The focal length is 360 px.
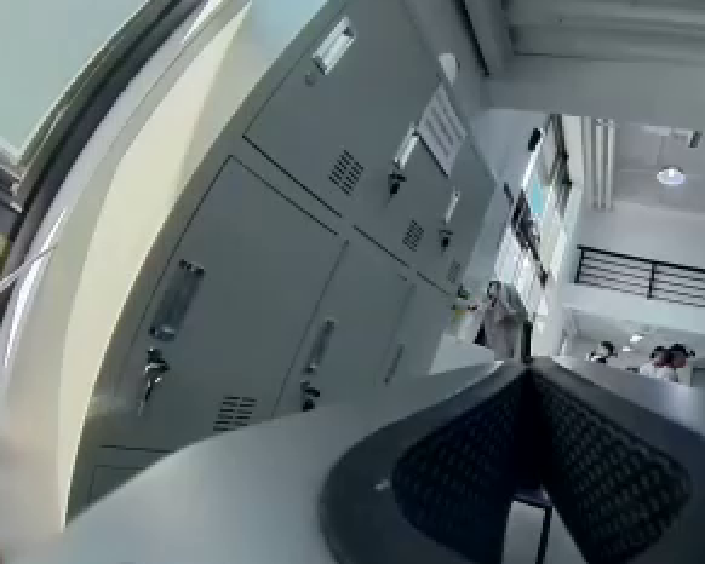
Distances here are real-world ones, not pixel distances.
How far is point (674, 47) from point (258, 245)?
6.511ft

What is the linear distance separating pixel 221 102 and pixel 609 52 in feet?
6.236

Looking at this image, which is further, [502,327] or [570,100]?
[502,327]

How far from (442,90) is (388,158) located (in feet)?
0.812

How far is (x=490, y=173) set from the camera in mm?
1154

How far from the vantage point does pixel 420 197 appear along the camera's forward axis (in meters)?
0.888

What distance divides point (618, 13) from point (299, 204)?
1.731m

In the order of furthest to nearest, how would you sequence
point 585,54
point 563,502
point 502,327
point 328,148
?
point 502,327, point 585,54, point 328,148, point 563,502

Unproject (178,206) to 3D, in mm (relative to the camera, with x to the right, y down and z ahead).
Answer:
(-230, -87, 499)

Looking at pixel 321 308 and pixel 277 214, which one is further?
pixel 321 308

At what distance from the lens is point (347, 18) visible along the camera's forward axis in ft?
1.805

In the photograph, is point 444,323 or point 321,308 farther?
point 444,323

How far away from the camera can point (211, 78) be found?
2.006 ft

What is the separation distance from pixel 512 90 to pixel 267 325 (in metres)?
1.850

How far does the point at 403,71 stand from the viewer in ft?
2.264

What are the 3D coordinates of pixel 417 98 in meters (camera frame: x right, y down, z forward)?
(0.124, -0.408, 0.753)

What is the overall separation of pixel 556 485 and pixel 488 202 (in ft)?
3.993

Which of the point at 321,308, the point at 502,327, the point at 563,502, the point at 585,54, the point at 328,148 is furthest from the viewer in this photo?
the point at 502,327

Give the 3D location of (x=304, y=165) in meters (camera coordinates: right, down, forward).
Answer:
(-0.087, -0.187, 0.618)

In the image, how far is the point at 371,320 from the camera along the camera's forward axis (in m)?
0.886

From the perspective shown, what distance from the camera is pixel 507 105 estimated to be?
1.853 meters

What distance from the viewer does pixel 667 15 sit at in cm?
91.8

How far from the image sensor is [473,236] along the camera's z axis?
1.183 meters
